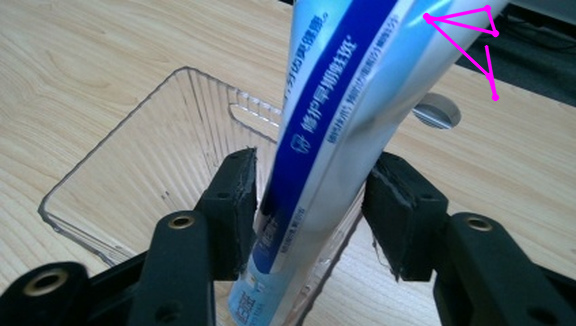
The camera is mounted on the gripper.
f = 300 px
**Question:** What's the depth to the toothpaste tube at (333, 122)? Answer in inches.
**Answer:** It's 2.8 in away.

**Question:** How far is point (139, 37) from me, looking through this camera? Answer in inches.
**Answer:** Estimated at 13.5 in.

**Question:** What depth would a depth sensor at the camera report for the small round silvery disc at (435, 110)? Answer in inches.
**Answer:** The camera is 11.7 in from the small round silvery disc at (435, 110).

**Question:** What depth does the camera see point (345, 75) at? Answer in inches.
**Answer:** Its depth is about 2.6 in.

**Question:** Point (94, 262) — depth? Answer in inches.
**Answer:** It's about 8.1 in away.

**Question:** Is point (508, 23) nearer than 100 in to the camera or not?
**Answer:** yes

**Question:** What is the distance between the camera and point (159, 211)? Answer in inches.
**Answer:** Maybe 7.1 in.

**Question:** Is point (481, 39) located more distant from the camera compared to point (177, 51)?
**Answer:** yes

